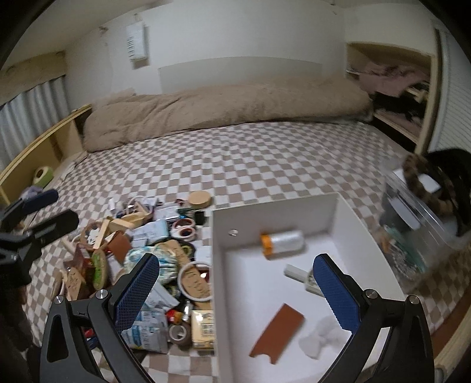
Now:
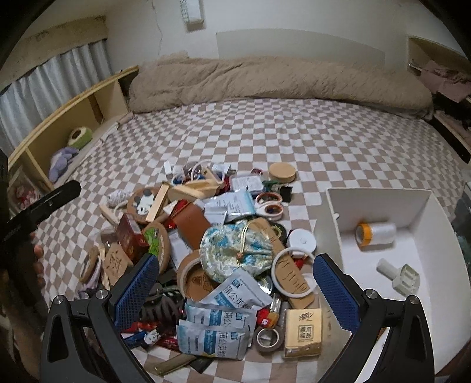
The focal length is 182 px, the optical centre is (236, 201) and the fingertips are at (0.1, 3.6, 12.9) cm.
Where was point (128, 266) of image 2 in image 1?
[81, 283]
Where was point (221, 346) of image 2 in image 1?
[145, 339]
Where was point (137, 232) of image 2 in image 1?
[86, 257]
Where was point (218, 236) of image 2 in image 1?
[135, 255]
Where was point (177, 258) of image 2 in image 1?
[114, 274]
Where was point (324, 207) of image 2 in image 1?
[211, 226]
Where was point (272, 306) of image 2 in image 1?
[180, 307]
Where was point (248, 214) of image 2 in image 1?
[164, 237]
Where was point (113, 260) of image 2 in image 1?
[72, 280]
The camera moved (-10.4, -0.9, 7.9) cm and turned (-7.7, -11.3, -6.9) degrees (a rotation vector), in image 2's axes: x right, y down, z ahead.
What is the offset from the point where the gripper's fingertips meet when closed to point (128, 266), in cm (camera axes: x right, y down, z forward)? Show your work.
In image 1: (81, 283)
Lens distortion: too large to triangulate
Depth by eye: about 23.5 cm
Right of the camera: about -17.0 cm
Down from the camera: about 10.2 cm
From the fingertips = (right, down, depth) - fingertips = (-17.0, 10.2, 23.5) - (0.1, 3.6, 12.9) = (-17.1, 6.6, 10.6) cm
Between the fingers? no
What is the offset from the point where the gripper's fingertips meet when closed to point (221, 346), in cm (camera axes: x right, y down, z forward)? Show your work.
In image 1: (145, 339)
Lens distortion: too large to triangulate
Depth by eye: about 17.2 cm
Right of the camera: about -1.9 cm
Down from the camera: about 18.0 cm
From the fingertips = (right, down, depth) - fingertips = (-1.9, 18.0, 17.2) - (0.1, 3.6, 12.9) = (-2.0, 14.4, 4.3) cm
Between the fingers? no
